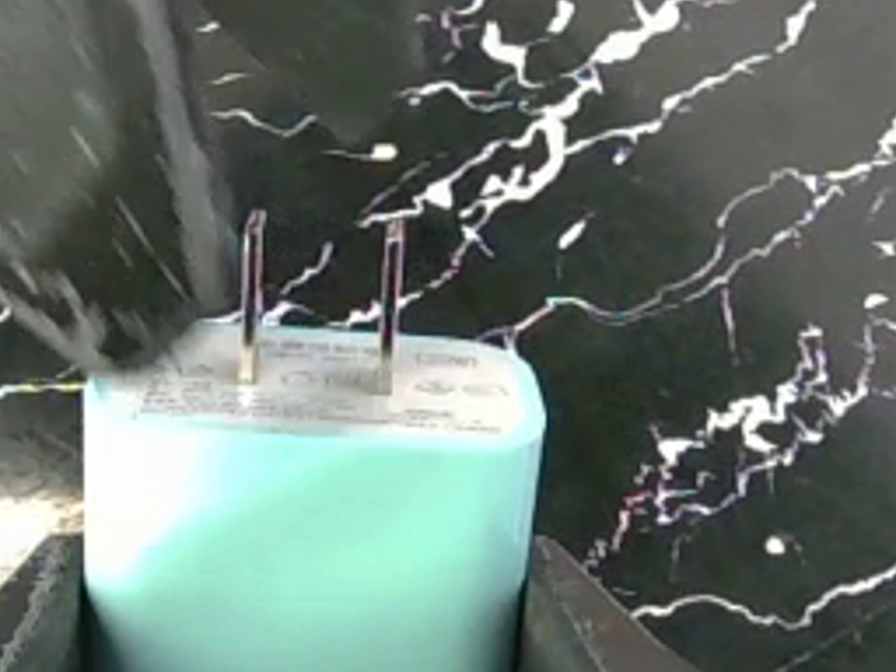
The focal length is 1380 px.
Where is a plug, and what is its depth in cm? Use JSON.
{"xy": [302, 498], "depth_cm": 11.9}
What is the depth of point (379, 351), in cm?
13.0
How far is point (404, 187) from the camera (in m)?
0.397
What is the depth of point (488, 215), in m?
0.393
